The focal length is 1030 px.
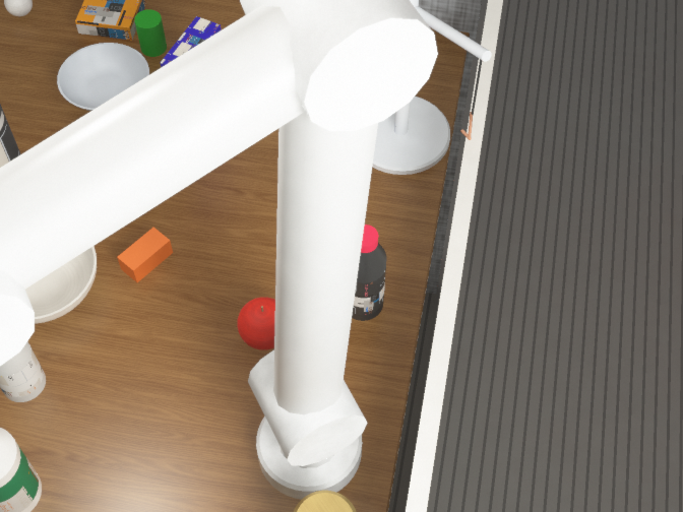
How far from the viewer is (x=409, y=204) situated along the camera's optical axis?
1.370 meters

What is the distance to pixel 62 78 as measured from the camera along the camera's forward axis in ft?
4.778

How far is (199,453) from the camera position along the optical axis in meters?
1.179

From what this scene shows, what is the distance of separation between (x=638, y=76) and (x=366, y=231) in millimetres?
1580

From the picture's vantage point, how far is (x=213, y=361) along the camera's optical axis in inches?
48.95

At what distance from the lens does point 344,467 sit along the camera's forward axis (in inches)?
44.60

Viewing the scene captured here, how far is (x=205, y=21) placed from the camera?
131.0 cm

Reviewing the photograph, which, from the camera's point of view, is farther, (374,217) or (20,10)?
(20,10)

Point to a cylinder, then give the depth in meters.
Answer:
(150, 33), 1.474 meters

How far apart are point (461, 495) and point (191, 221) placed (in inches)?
34.43

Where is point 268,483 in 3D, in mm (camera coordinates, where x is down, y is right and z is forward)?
(255, -81, 1160)

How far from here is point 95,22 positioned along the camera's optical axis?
1514mm

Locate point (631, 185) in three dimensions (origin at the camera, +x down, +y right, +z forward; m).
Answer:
(-0.161, 0.662, 2.337)

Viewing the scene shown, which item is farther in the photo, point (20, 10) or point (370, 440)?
point (20, 10)

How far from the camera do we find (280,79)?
24.06 inches

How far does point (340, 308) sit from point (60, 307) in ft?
1.753

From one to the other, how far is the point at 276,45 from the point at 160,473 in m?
0.689
